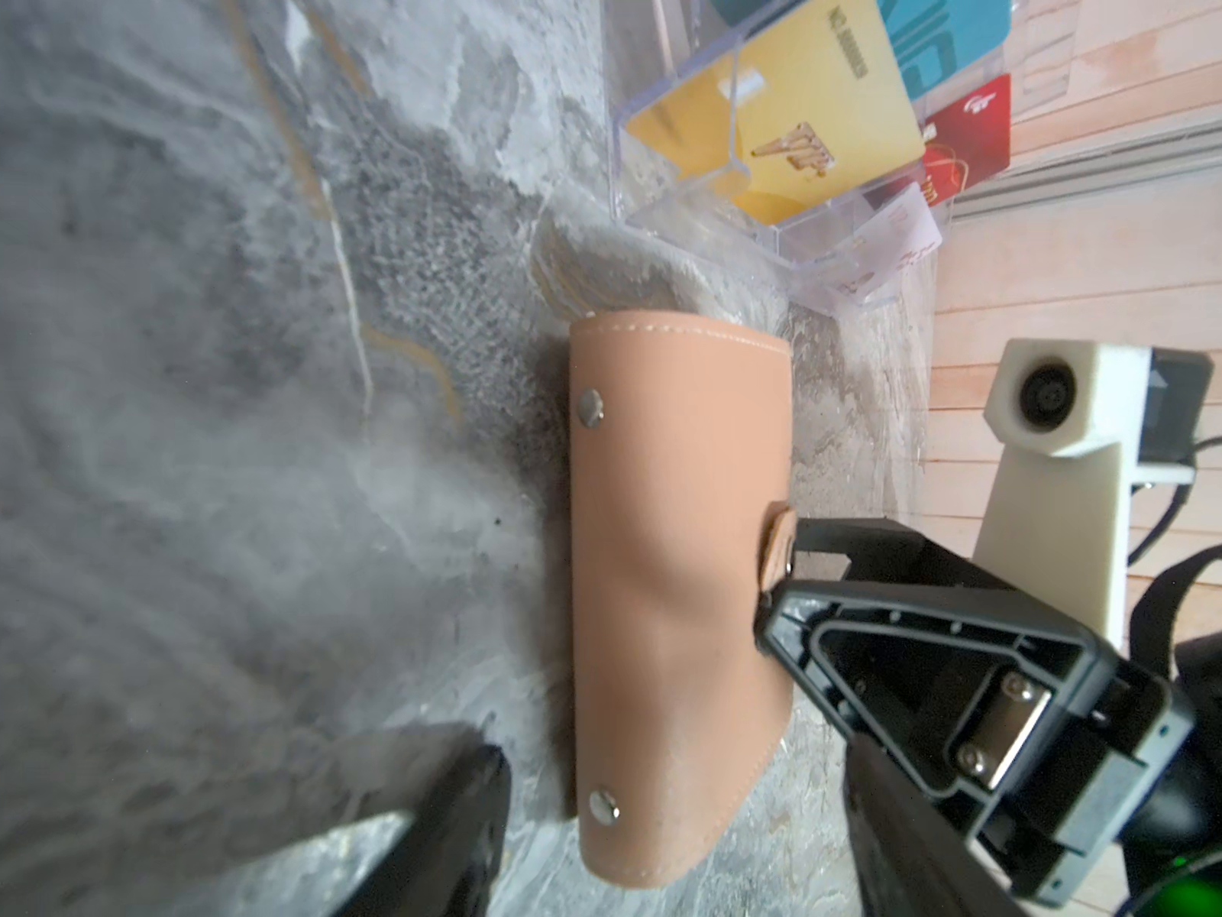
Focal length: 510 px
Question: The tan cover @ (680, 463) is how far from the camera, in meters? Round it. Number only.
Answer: 0.10

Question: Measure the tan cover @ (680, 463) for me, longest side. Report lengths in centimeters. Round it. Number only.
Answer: 11

